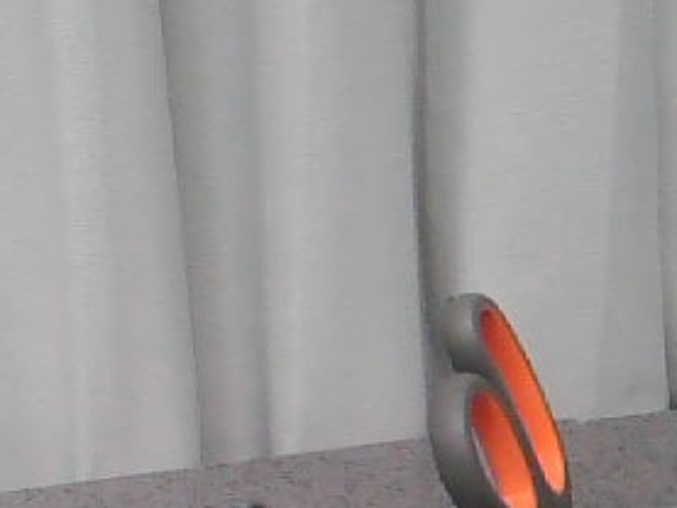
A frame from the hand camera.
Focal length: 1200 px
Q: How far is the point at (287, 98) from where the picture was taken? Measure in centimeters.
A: Roughly 59.9 centimetres from the viewpoint.
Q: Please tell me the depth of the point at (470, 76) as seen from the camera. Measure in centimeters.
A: That's 65.1 centimetres.
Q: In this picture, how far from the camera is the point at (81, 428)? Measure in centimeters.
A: About 62.5 centimetres from the camera.
